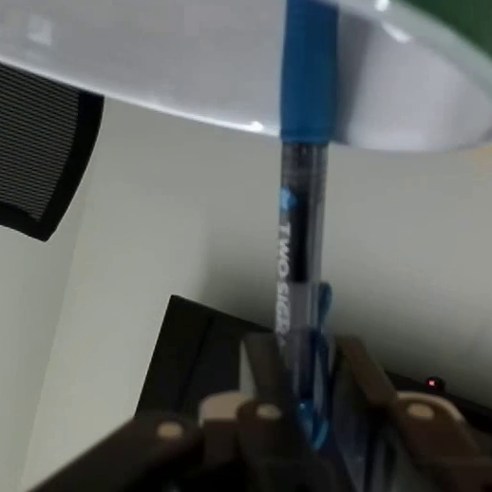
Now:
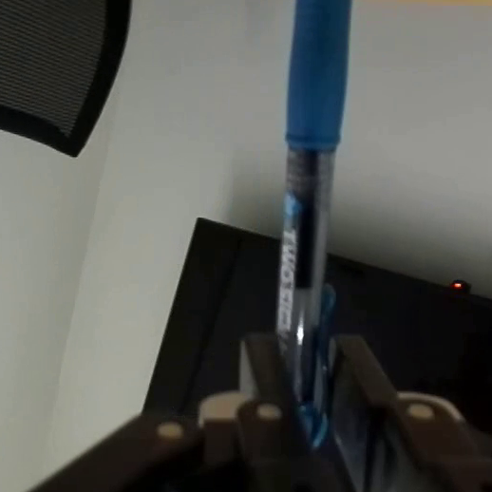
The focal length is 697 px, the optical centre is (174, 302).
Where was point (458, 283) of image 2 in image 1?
[433, 380]
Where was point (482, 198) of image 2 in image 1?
[454, 294]
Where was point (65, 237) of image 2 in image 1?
[36, 306]
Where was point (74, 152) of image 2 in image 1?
[44, 237]
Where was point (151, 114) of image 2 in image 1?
[127, 186]
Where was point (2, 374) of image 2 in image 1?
out of view
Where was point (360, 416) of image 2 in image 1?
on the gripper
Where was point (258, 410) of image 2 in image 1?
on the gripper
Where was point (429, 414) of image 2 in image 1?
on the gripper
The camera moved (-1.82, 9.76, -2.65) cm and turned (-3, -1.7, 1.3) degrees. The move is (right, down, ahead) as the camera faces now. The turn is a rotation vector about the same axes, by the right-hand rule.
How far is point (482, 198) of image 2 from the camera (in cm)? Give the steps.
Same point in image 1: (454, 294)
Lens distortion: small
Corrected for the turn = (454, 294) rotated by (3, 1.7, -1.3) degrees = (478, 250)
Disparity in y = 250 − 198 = 52 px
Pixels from centre = 250 − 302 = -52 px
Depth = (focal length × move down − pixels from centre × move ahead) ÷ disparity = (697 × 9.76 − (-52) × (-2.65)) ÷ 52 = (6802.72 − 137.8) ÷ 52 = 6664.92 ÷ 52 = 128.2 cm
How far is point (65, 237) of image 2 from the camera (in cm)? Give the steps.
Same point in image 1: (36, 306)
Lens distortion: small
Corrected for the turn = (36, 306) rotated by (3, 1.7, -1.3) degrees = (57, 272)
Disparity in y = 272 − 237 = 35 px
Pixels from centre = 272 − 302 = -30 px
Depth = (focal length × move down − pixels from centre × move ahead) ÷ disparity = (697 × 9.76 − (-30) × (-2.65)) ÷ 35 = (6802.72 − 79.5) ÷ 35 = 6723.22 ÷ 35 = 192.1 cm
